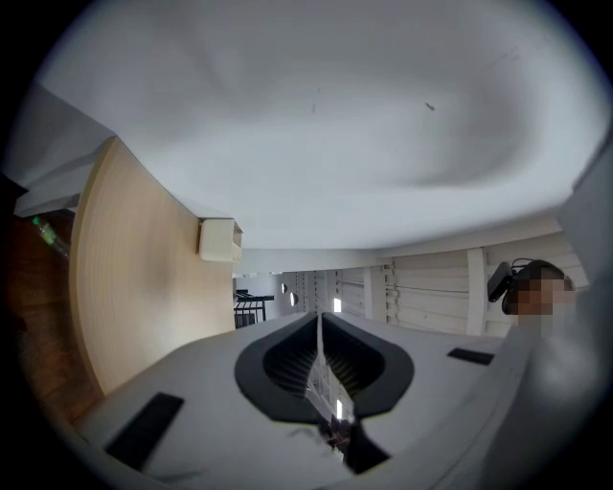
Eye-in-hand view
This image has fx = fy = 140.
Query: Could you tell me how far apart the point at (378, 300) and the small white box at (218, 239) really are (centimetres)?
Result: Around 238.2 centimetres
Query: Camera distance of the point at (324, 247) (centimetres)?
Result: Around 147.7 centimetres
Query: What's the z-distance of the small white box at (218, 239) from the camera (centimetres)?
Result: Around 43.2 centimetres
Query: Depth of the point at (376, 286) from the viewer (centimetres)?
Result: Around 215.6 centimetres
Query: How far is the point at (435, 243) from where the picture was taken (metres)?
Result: Around 1.129 metres
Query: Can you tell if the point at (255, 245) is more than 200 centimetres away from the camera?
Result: Nope
